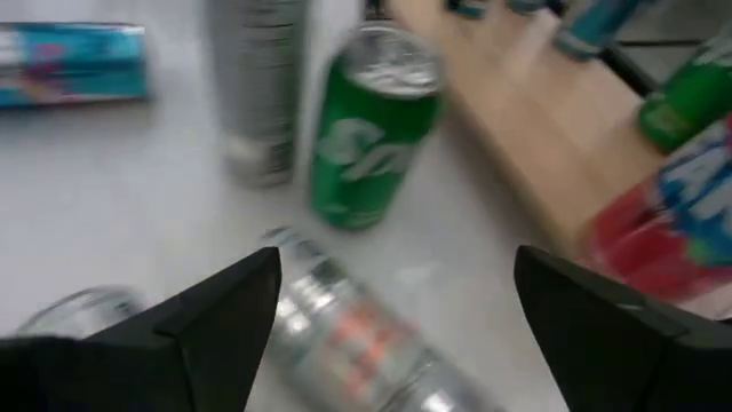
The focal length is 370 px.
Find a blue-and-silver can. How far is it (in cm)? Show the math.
Location: (70, 62)
Endpoints: (74, 23), (74, 101)
Span in pixels = 101 - 23 = 78 px
True span ≈ 5.0 cm
Distance = focal length · true span / span in pixels = 370 · 5.0 / 78 = 23.7 cm
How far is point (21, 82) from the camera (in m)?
0.23
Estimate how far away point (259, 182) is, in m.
0.26
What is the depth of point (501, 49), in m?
0.36
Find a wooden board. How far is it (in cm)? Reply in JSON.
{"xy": [550, 104], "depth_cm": 32.4}
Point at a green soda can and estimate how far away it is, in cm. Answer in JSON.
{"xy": [690, 103], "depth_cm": 28.3}
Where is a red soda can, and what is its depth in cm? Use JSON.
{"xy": [659, 235], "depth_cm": 18.5}
